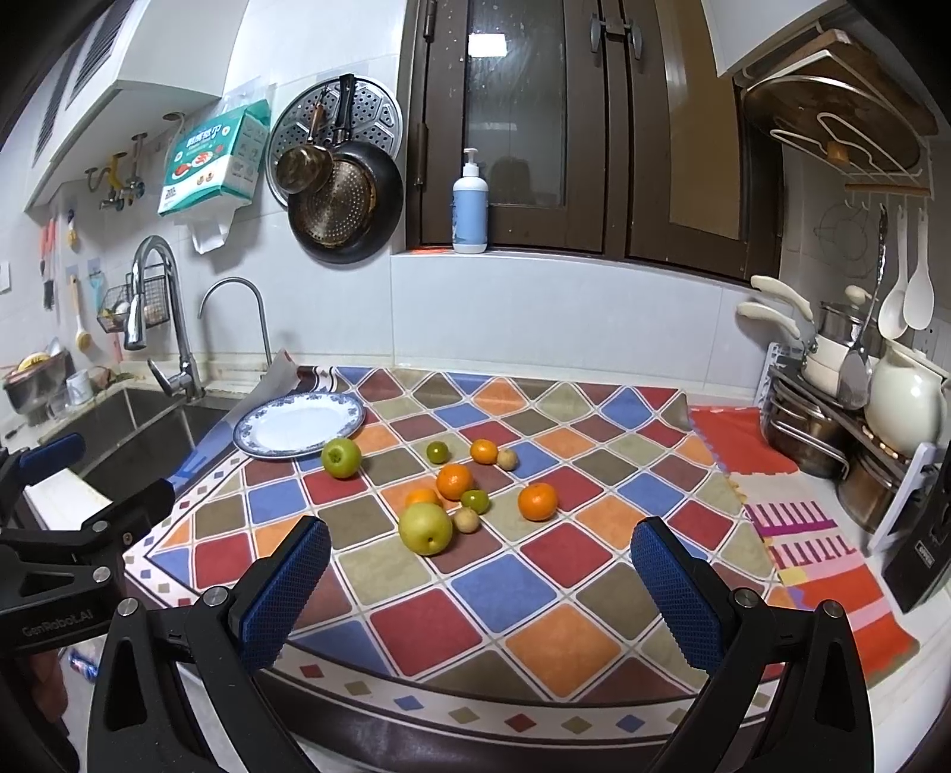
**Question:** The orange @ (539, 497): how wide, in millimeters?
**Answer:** 40 mm

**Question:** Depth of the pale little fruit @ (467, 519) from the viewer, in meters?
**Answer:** 0.343 m

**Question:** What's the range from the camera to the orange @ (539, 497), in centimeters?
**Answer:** 35.7 cm

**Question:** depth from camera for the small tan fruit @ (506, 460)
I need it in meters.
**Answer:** 0.438 m

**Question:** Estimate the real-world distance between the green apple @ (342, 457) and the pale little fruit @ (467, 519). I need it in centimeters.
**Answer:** 16.6 cm

